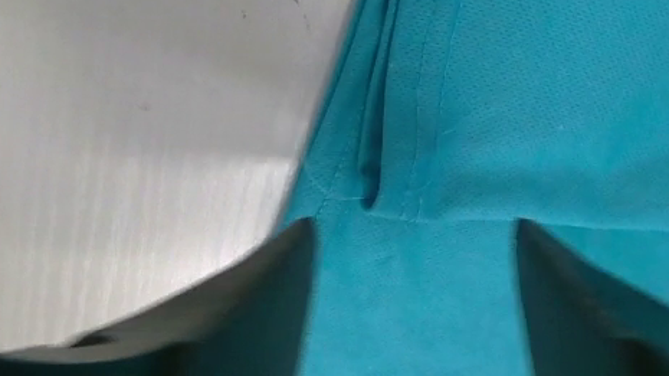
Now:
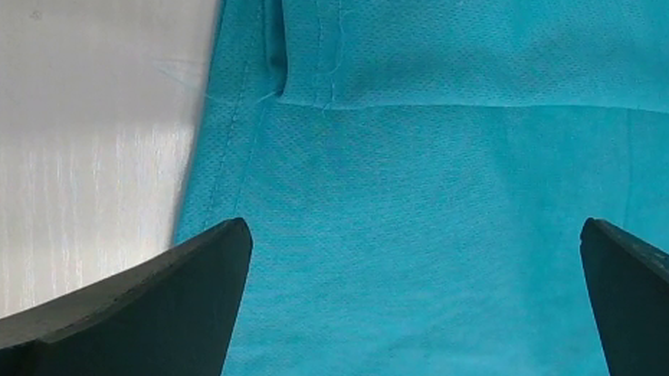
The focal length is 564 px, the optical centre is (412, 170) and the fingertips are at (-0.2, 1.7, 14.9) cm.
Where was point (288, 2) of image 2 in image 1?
[389, 120]
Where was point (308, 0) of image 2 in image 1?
[409, 119]
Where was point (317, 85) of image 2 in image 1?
[405, 202]
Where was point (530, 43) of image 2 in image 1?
[623, 168]
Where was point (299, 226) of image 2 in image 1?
[362, 318]
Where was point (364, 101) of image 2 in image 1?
[449, 216]
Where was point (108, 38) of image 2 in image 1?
[209, 132]
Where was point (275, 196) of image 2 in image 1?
[343, 288]
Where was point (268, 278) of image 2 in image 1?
[324, 363]
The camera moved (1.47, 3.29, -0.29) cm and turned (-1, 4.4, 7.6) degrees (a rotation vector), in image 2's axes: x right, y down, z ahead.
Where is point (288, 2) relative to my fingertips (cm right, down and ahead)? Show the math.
Match in image 1: (389, 120)
Lens distortion: small
With the camera's turn undone = (389, 120) rotated by (1, -4.4, -7.6) degrees = (338, 116)
Shift in y = 116 - 2 = 114 px
Pixels from centre = 116 - 170 = -54 px
Depth = (focal length * move down - pixels from centre * move ahead) / shift = (564 * 3.29 - (-54) * (-0.29)) / 114 = (1855.56 - 15.66) / 114 = 1839.9 / 114 = 16.1 cm
Right of the camera = (x - centre x) * depth / focal length = (288 - 412) * 16.1 / 564 = -3.5 cm
Down from the camera = (y - centre y) * depth / focal length = (2 - 170) * 16.1 / 564 = -4.8 cm
From the fingertips = (right, down, depth) - fingertips = (-3.5, -4.8, 16.1) - (-0.2, 1.7, 14.9) = (-3.3, -6.5, 1.2) cm
Is that point where the fingertips would close? no
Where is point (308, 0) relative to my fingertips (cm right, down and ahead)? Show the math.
Match in image 1: (409, 119)
Lens distortion: small
With the camera's turn undone = (409, 119) rotated by (1, -4.4, -7.6) degrees = (358, 113)
Shift in y = 113 - 0 = 113 px
Pixels from centre = 113 - 170 = -57 px
Depth = (focal length * move down - pixels from centre * move ahead) / shift = (564 * 3.29 - (-57) * (-0.29)) / 113 = (1855.56 - 16.53) / 113 = 1839.03 / 113 = 16.3 cm
Right of the camera = (x - centre x) * depth / focal length = (308 - 412) * 16.3 / 564 = -3.0 cm
Down from the camera = (y - centre y) * depth / focal length = (0 - 170) * 16.3 / 564 = -4.9 cm
From the fingertips = (right, down, depth) - fingertips = (-3.0, -4.9, 16.3) - (-0.2, 1.7, 14.9) = (-2.8, -6.6, 1.4) cm
Is that point where the fingertips would close? no
